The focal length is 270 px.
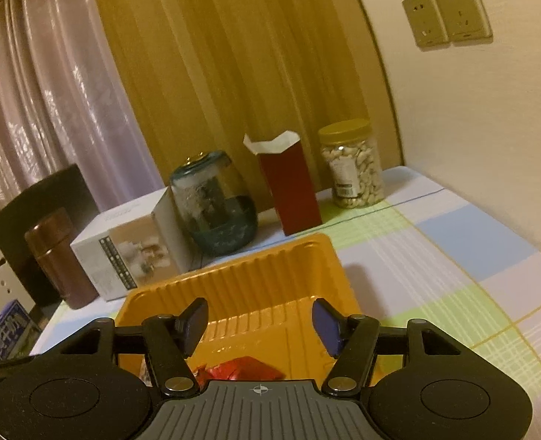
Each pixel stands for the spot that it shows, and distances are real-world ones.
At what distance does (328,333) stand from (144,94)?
537 mm

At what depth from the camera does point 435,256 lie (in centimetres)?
30.3

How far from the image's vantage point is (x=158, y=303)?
13.09 inches

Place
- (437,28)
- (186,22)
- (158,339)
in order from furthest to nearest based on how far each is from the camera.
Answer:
(186,22) > (437,28) > (158,339)

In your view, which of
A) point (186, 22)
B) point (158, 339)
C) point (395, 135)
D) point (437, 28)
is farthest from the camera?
point (395, 135)

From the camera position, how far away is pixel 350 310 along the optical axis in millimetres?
201

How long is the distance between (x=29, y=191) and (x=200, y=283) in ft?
2.181

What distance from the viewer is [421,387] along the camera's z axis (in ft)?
0.161

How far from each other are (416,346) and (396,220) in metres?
0.370

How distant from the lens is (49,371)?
45 millimetres

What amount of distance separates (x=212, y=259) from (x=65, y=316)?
0.359 metres

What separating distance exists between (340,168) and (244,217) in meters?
0.180

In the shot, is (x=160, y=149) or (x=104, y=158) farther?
(x=104, y=158)

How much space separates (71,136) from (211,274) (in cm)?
146.2

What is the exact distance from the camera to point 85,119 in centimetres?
119.6

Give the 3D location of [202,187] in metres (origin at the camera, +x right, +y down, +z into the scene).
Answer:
(-0.107, -0.052, 0.428)

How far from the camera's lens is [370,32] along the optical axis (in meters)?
0.451

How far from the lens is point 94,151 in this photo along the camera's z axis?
1278 millimetres

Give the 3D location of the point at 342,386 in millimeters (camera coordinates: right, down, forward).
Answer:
(17, 38, 54)

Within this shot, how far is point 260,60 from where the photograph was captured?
0.465m

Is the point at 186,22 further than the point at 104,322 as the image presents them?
Yes

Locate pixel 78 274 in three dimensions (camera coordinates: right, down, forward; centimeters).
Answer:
(-38.5, 10.3, 45.2)

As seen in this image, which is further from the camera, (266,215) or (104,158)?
(104,158)
